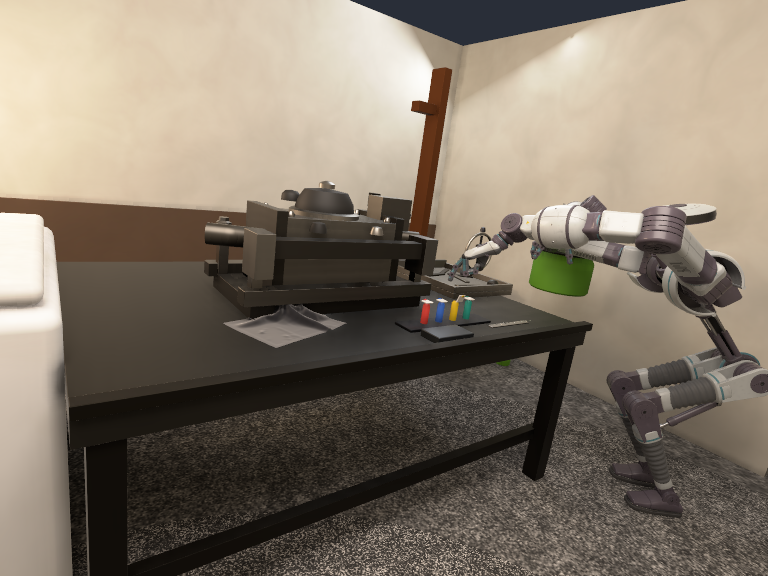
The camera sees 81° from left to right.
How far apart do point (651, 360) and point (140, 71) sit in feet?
11.092

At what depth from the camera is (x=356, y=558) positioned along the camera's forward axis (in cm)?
146.9

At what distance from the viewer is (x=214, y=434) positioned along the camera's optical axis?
2.019m

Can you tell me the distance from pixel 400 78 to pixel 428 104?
1.407m

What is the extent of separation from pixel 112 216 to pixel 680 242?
9.115 feet

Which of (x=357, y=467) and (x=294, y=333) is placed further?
(x=357, y=467)

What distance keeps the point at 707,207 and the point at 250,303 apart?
5.490ft

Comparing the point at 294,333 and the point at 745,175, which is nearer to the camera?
the point at 294,333

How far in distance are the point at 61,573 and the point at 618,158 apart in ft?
10.414

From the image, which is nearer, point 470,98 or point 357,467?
point 357,467

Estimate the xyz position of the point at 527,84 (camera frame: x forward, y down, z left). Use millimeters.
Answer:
(3291, -1482, -1045)

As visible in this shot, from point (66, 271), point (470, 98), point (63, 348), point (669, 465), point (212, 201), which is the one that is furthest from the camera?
point (470, 98)

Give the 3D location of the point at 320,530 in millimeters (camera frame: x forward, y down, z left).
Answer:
(1563, 839, 220)

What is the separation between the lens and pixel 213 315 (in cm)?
141.3

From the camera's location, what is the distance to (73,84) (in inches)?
93.65

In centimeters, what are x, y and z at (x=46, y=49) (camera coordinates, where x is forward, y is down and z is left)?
(228.1, -120.4, 170.4)

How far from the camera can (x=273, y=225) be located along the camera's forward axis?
146.3 cm

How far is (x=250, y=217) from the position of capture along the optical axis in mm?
1626

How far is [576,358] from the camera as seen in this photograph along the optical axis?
306.2 cm

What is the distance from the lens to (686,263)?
1.359m

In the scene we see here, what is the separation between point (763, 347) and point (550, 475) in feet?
4.203

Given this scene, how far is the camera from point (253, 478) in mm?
1774

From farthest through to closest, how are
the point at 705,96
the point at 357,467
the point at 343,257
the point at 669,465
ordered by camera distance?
the point at 705,96 → the point at 669,465 → the point at 357,467 → the point at 343,257
